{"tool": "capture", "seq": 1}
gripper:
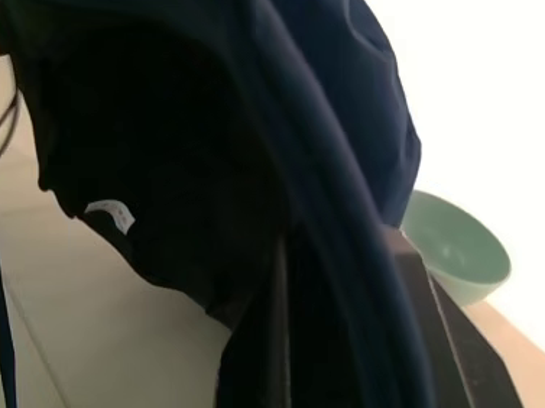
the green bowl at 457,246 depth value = 60 centimetres.
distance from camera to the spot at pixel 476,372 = 7 centimetres.
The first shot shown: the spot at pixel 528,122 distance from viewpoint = 60 centimetres.
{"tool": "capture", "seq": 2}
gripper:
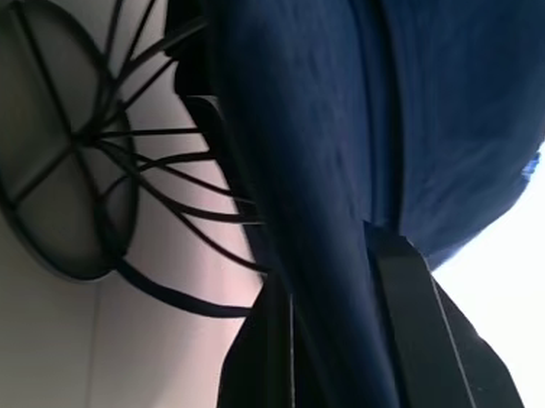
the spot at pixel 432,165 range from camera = 16 centimetres.
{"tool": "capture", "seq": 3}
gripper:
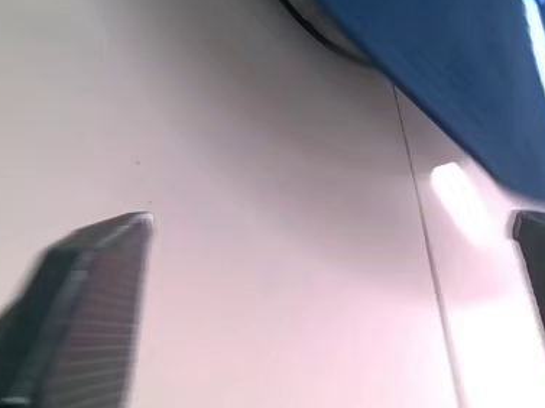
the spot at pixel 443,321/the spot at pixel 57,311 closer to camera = The spot at pixel 57,311.
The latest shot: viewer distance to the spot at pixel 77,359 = 7 centimetres.
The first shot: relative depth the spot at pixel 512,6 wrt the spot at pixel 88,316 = 23 centimetres.
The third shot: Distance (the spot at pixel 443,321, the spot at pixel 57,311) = 25 centimetres.
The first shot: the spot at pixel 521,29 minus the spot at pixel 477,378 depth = 53 centimetres.
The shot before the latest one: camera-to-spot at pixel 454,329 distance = 7 centimetres.
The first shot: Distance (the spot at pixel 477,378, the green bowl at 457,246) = 56 centimetres.
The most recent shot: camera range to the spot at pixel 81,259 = 7 centimetres.
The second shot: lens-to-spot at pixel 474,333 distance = 7 centimetres.
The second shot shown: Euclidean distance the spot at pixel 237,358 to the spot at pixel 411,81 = 10 centimetres.
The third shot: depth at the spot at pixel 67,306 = 7 centimetres.
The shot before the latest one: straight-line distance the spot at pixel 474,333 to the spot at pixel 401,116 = 8 centimetres.
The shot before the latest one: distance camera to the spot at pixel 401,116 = 14 centimetres.
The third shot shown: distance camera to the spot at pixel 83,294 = 7 centimetres.
